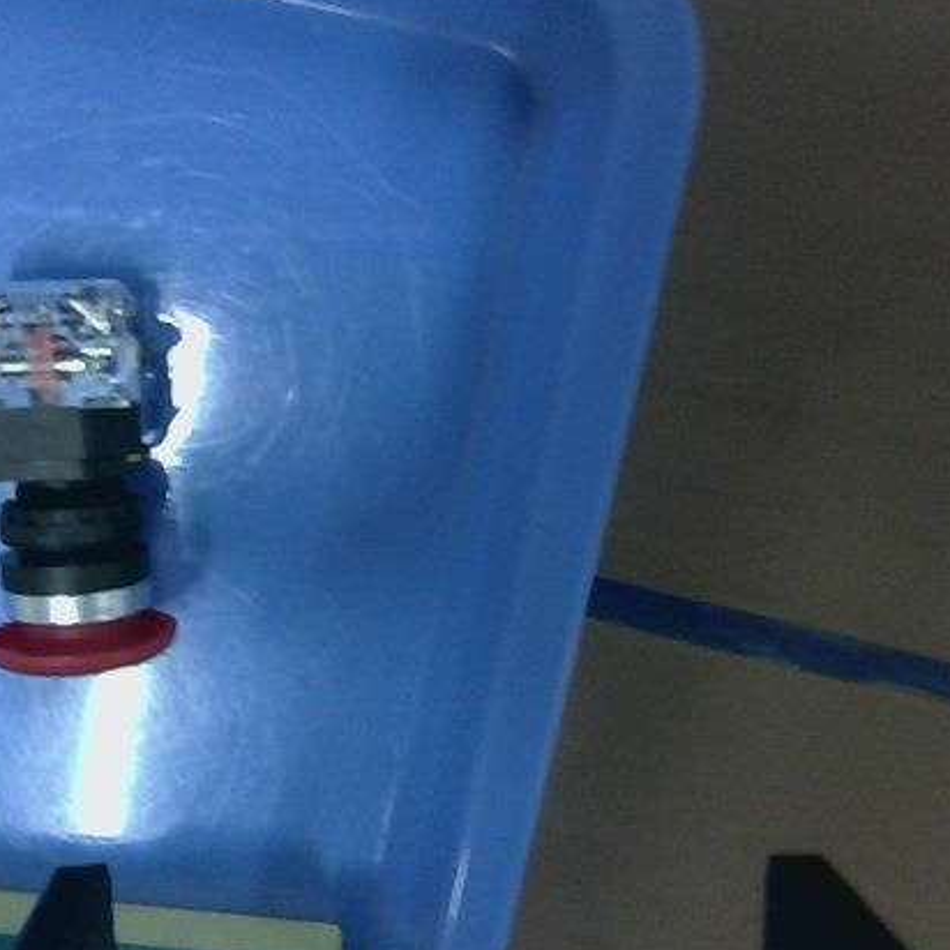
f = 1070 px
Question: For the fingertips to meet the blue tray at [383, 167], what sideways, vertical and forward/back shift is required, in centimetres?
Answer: Left: 0.5 centimeters, up: 11.7 centimeters and forward: 6.1 centimeters

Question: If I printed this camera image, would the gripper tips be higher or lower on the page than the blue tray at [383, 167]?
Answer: Lower

